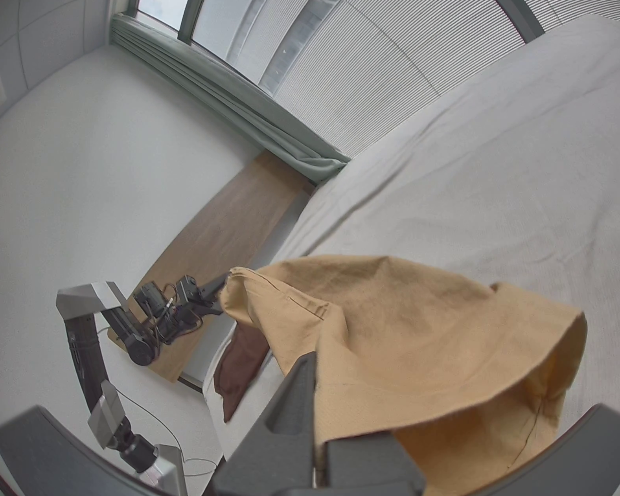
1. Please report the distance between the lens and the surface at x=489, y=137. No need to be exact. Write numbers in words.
thirty centimetres
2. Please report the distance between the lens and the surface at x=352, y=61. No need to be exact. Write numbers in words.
eighty-four centimetres
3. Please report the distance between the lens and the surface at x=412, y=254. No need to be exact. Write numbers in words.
thirty-one centimetres
